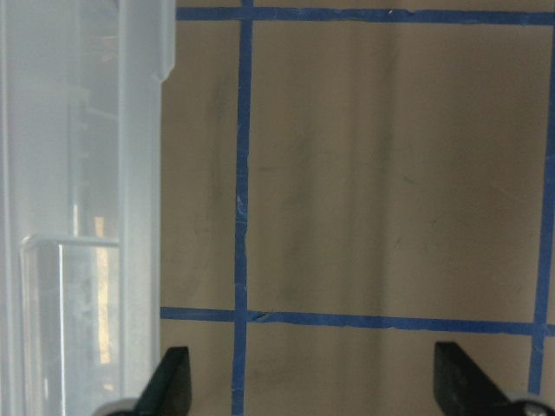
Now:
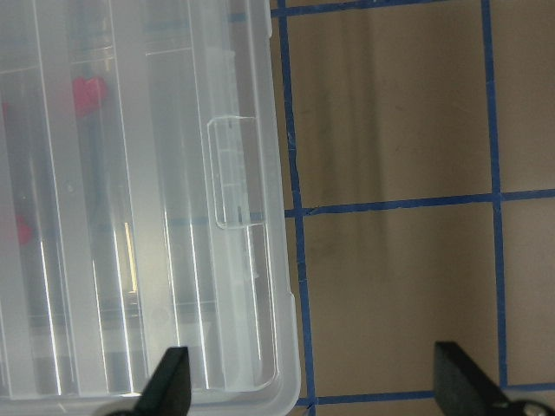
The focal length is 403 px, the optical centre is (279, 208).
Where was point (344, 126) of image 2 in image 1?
[323, 197]
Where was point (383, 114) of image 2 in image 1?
[384, 187]
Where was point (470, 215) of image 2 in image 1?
[496, 351]
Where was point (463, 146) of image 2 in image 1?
[499, 248]
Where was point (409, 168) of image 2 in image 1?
[414, 271]
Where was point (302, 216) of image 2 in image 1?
[246, 322]
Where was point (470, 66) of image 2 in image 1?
[525, 129]
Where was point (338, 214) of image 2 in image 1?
[300, 326]
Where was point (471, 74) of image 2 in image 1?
[524, 142]
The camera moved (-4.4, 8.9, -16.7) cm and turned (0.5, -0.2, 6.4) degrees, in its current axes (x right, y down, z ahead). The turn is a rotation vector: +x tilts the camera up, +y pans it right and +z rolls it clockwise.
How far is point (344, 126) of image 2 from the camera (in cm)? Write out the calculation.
In image 1: (323, 197)
Lens distortion: small
Corrected for the turn = (323, 197) rotated by (-0.5, 0.2, -6.4) degrees = (323, 196)
Parallax in y = 196 - 126 = 70 px
Pixels from centre = 196 - 208 = -12 px
Depth = (focal length * move down - pixels from centre * move ahead) / parallax = (403 * 8.9 - (-12) * (-16.7)) / 70 = (3586.7 - 200.4) / 70 = 3386.3 / 70 = 48.4 cm
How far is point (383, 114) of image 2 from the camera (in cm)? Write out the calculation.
In image 1: (384, 187)
Lens distortion: small
Corrected for the turn = (384, 187) rotated by (-0.5, 0.2, -6.4) degrees = (383, 179)
Parallax in y = 179 - 114 = 65 px
Pixels from centre = 179 - 208 = -29 px
Depth = (focal length * move down - pixels from centre * move ahead) / parallax = (403 * 8.9 - (-29) * (-16.7)) / 65 = (3586.7 - 484.3) / 65 = 3102.4 / 65 = 47.7 cm
